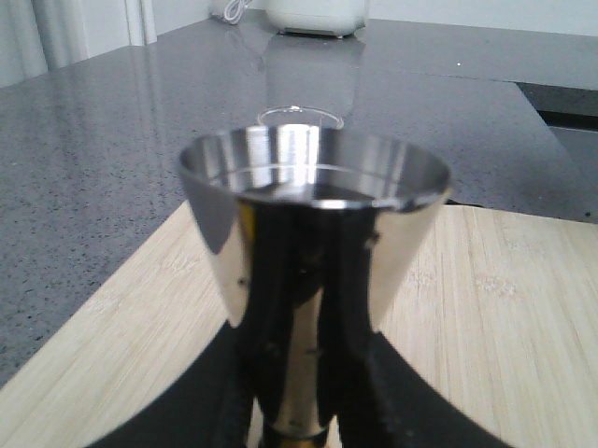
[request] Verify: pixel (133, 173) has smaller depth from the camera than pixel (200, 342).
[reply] No
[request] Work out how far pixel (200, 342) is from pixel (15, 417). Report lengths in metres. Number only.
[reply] 0.069
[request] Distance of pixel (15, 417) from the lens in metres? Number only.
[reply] 0.162
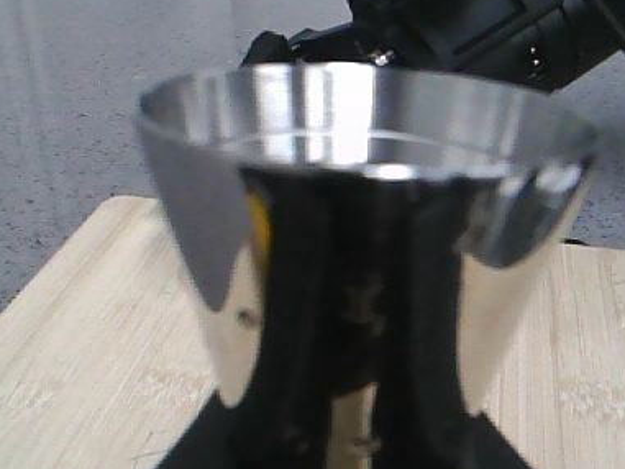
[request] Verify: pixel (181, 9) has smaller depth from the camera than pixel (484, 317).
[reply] No
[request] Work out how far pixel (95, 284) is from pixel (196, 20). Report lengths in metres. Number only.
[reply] 0.365
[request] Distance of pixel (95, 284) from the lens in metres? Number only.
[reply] 0.286
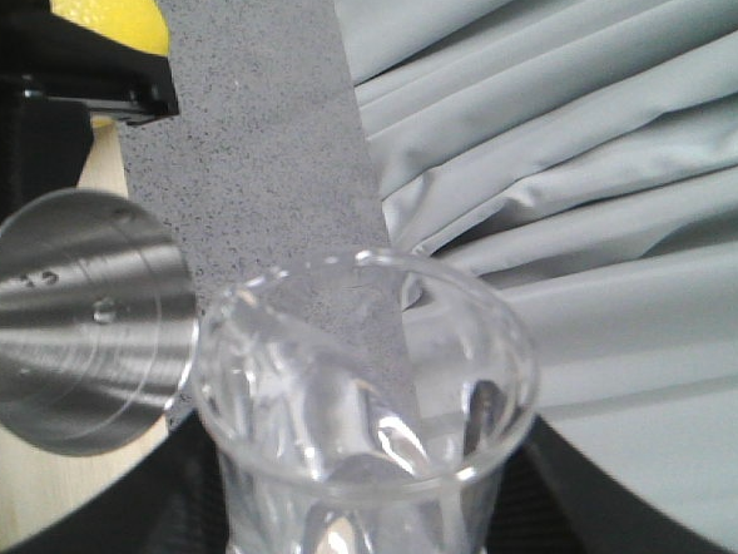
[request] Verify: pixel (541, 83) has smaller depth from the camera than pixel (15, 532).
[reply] No
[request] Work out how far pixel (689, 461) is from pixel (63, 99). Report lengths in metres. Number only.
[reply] 0.526
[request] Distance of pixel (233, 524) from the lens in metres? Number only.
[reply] 0.103
